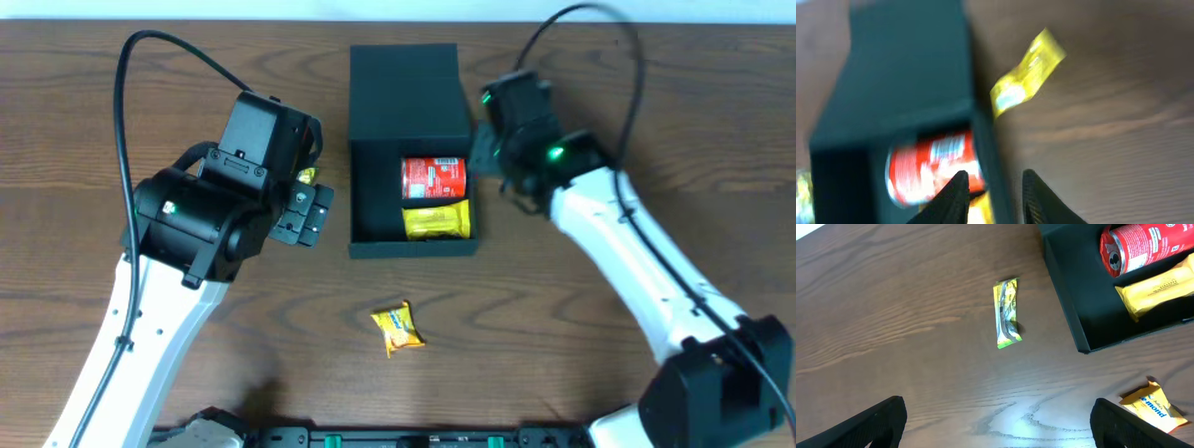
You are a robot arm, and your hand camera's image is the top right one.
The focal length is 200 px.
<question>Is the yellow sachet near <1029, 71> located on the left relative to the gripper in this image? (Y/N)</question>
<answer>N</answer>
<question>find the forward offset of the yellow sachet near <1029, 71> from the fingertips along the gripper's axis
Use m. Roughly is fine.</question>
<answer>0.17m</answer>
